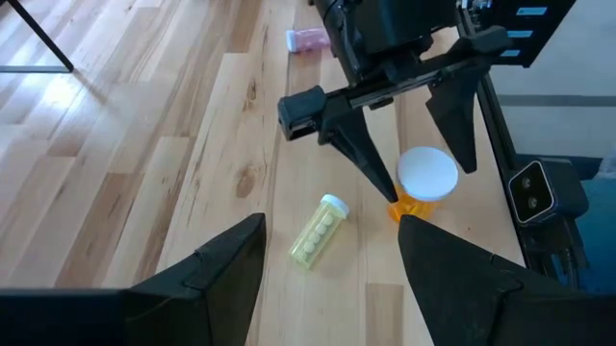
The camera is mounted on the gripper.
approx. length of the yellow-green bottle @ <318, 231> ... 7 centimetres
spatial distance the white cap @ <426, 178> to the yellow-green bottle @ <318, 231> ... 11 centimetres
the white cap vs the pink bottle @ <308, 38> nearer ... The white cap
